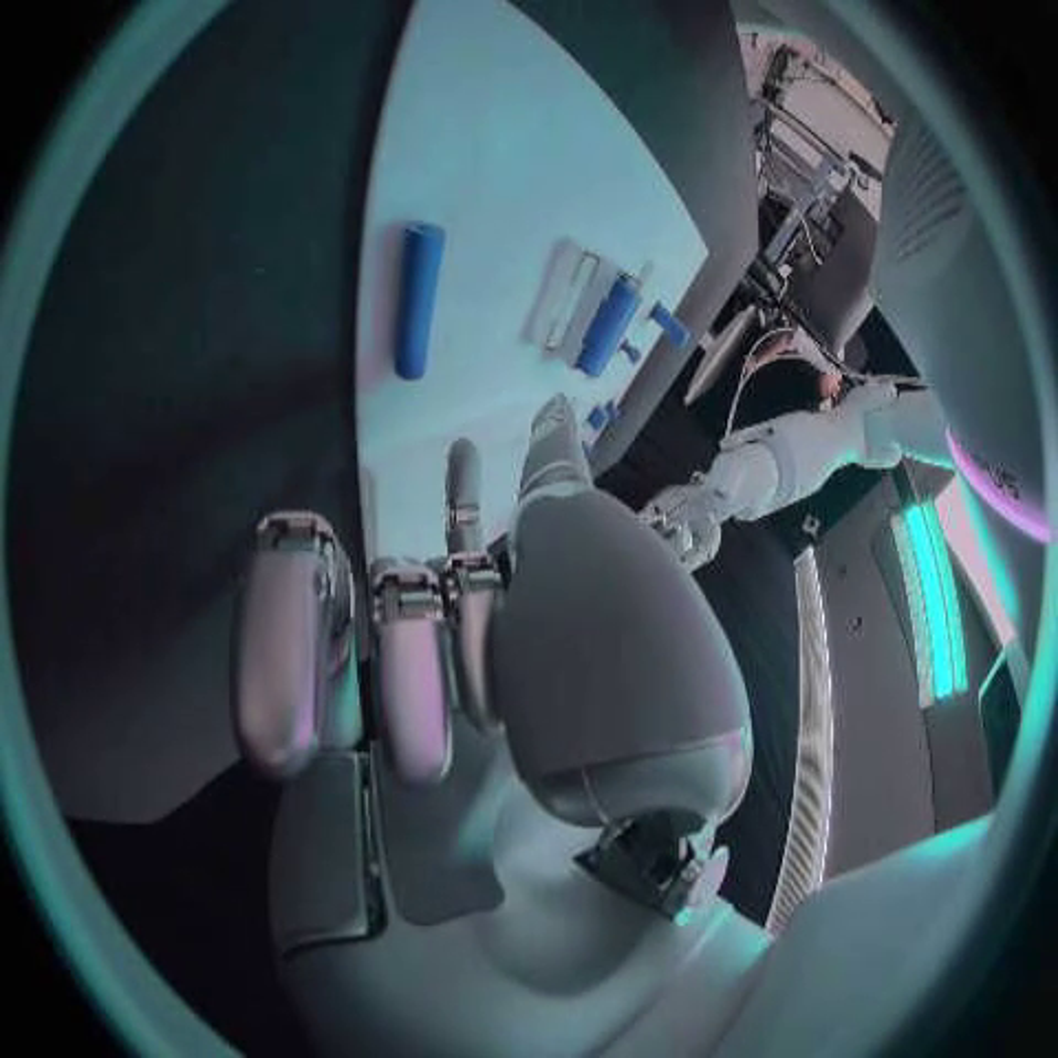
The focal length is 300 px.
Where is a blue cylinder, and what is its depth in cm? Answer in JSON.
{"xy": [424, 243], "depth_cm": 7.7}
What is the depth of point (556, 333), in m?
0.169
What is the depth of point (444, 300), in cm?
11.6
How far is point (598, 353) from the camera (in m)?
0.192
